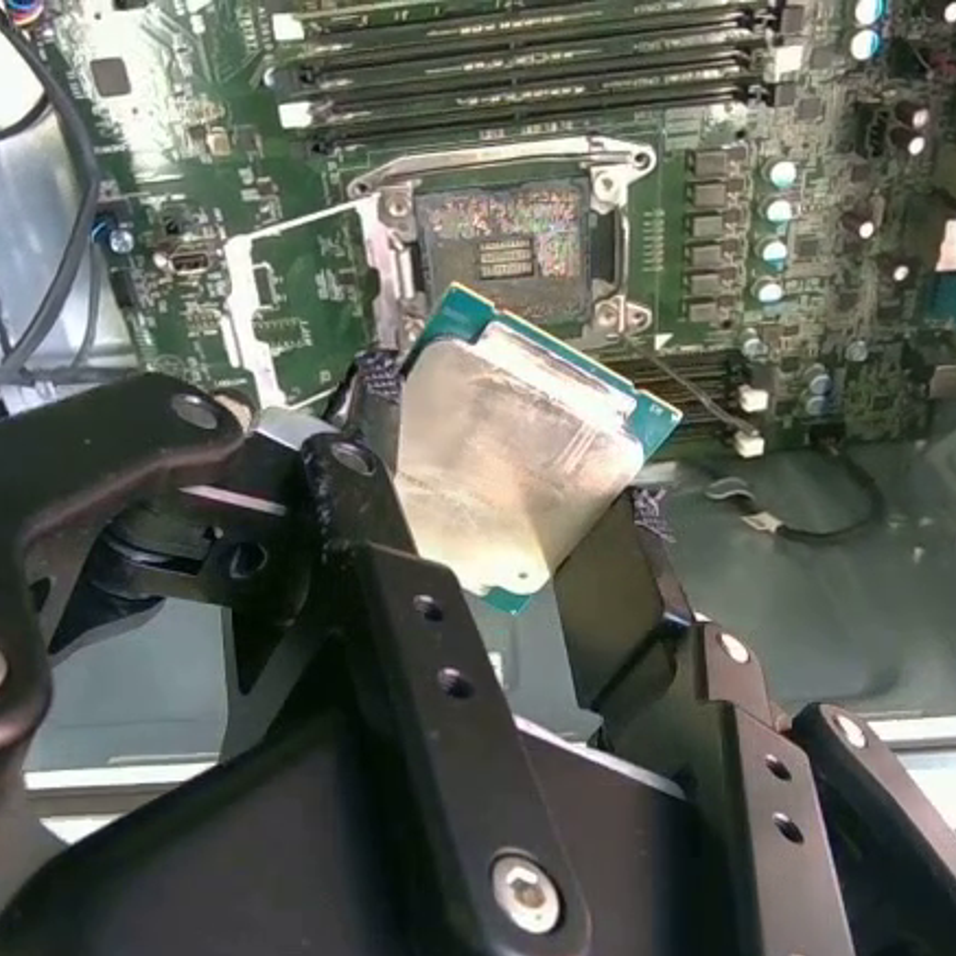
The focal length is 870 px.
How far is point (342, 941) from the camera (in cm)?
6.0
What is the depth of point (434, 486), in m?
0.149
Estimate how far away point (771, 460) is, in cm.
34.8
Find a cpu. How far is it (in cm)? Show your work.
Position in the image: (508, 449)
Edges: (398, 394), (598, 515)
Span in the image = sqrt((598 - 398)^2 + (515 - 394)^2) = 234 px
Actual span ≈ 4.1 cm
Distance from the camera = focal length * actual span / span in the image = 870 * 4.1 / 234 = 15.2 cm
